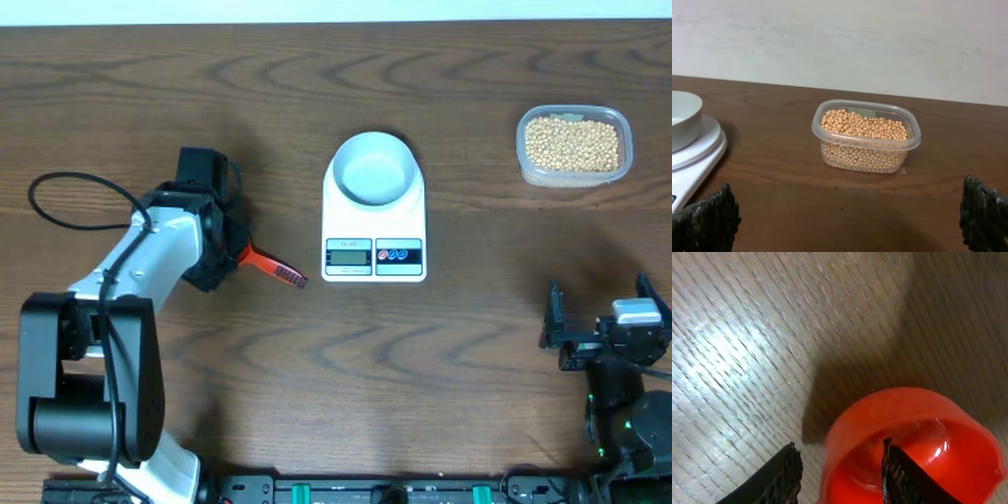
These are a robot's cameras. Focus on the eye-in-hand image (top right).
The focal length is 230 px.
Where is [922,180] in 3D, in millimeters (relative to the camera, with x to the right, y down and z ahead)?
(126, 84, 346)

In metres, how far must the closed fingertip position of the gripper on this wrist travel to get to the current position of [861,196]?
0.227

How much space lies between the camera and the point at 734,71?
0.599 metres

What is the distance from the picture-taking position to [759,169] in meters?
0.341

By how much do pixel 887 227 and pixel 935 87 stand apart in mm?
453

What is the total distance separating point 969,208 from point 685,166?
0.330 meters

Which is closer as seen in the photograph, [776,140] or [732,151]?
[732,151]

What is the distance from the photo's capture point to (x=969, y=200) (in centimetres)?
8.3

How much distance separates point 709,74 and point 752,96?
0.160m

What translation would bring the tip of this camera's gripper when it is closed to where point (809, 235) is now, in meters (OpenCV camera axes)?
(-0.036, 0.090, 0.164)

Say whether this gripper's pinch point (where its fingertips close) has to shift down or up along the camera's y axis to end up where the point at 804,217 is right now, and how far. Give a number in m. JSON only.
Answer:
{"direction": "down", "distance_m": 0.077}

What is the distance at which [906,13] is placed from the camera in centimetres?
52.1

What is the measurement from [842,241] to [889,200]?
9.1 cm

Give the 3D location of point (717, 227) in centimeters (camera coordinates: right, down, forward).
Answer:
(-4.6, 3.8, 8.5)

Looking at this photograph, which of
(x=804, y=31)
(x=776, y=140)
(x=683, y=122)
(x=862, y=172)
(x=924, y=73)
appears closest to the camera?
(x=683, y=122)

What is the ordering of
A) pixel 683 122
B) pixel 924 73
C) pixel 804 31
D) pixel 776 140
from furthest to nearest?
pixel 924 73
pixel 804 31
pixel 776 140
pixel 683 122

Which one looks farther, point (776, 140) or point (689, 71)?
point (689, 71)

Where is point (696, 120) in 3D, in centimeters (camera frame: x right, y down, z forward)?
(-19.4, -0.7, 31.0)

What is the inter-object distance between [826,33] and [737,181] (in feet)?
1.295

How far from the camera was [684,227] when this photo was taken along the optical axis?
7.1 centimetres

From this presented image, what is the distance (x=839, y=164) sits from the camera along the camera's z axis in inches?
13.73

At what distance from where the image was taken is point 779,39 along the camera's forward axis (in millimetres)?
556

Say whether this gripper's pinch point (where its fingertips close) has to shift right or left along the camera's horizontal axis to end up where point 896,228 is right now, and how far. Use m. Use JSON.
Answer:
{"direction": "right", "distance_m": 0.068}

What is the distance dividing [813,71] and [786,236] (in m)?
0.433

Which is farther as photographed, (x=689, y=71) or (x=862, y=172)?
(x=689, y=71)

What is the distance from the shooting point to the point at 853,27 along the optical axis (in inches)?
21.25

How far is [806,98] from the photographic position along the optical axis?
0.556 m
